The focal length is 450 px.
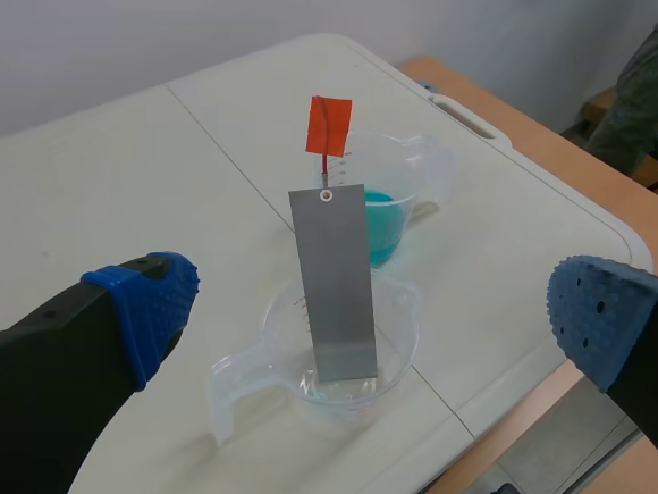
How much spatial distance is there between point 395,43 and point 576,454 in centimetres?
101.5

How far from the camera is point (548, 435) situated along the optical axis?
1.019 m

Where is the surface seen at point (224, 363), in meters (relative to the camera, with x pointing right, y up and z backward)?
(-0.078, -0.087, -0.330)

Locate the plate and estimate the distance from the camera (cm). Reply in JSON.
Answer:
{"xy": [330, 281], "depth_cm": 29.4}

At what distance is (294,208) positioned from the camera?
26.6cm

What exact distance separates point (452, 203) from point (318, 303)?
0.717 ft

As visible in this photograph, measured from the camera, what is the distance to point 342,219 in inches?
10.77

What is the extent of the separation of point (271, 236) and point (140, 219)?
0.129 meters

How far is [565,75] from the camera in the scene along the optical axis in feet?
5.234

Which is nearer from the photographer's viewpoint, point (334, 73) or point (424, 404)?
point (424, 404)

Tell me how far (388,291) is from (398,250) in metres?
0.048

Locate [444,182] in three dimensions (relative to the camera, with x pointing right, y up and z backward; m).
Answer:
(0.121, 0.068, -0.470)

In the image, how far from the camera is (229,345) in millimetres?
346

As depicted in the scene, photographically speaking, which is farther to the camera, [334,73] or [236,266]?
[334,73]

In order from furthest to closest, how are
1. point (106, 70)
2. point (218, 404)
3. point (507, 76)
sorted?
point (507, 76) → point (106, 70) → point (218, 404)

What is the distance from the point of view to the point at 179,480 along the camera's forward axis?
283 millimetres

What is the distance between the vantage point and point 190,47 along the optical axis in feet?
2.423

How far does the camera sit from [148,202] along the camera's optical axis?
44.2 centimetres
